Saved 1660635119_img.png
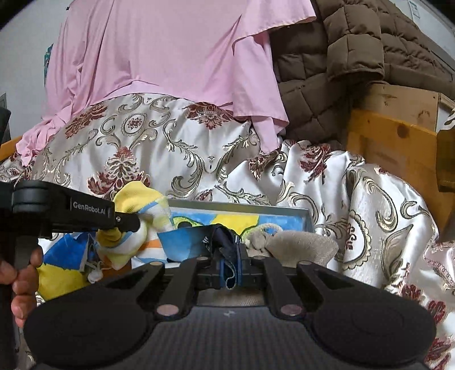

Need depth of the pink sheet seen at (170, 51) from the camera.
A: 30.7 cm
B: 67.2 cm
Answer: B: 67.2 cm
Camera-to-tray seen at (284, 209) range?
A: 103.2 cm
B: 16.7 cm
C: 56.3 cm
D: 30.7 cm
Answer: D: 30.7 cm
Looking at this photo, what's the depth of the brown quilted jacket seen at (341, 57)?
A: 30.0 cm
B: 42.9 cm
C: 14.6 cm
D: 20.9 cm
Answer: A: 30.0 cm
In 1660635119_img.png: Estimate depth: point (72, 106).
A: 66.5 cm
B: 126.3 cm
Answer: A: 66.5 cm
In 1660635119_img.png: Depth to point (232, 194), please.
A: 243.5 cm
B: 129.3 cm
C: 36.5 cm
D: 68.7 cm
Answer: C: 36.5 cm
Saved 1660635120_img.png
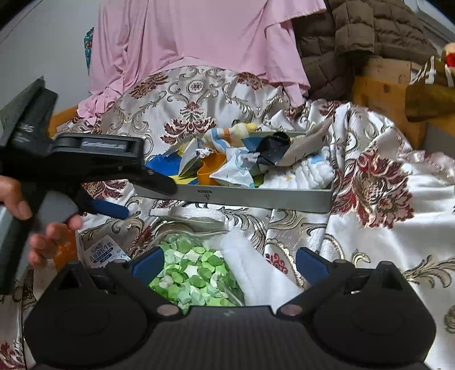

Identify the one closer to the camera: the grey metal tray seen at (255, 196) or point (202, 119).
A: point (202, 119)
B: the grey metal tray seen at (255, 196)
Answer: B: the grey metal tray seen at (255, 196)
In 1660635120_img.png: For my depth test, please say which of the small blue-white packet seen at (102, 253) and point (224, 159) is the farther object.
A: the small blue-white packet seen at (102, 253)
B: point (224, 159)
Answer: B: point (224, 159)
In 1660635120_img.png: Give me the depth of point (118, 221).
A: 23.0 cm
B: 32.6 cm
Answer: B: 32.6 cm
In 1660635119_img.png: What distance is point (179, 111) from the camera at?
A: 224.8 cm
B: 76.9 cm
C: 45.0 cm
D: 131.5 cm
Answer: C: 45.0 cm
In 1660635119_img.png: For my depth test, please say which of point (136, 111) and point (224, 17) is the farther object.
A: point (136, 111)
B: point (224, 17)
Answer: B: point (224, 17)
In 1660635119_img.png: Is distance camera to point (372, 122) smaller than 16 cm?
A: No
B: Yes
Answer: A: No
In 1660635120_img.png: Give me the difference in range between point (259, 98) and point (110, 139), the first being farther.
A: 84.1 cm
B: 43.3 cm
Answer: B: 43.3 cm
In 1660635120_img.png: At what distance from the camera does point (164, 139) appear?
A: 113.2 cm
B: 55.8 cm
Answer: B: 55.8 cm
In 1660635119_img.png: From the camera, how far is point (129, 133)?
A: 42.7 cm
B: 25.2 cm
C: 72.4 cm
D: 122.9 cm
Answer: A: 42.7 cm
